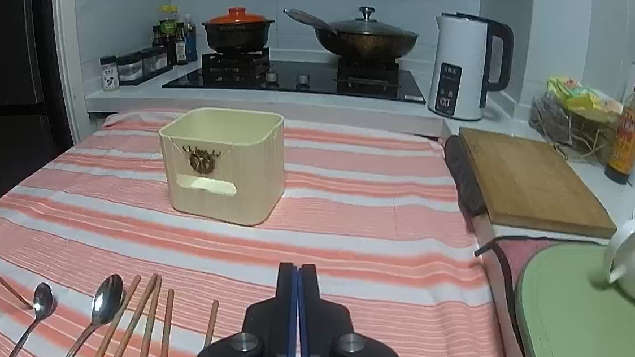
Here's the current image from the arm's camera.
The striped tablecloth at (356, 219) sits 49.6 cm from the camera.
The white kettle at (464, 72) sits 68.2 cm from the camera.
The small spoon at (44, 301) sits 31.3 cm from the camera.
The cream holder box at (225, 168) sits 45.1 cm from the camera.
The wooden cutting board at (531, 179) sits 44.6 cm from the camera.
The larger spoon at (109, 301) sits 32.8 cm from the camera.
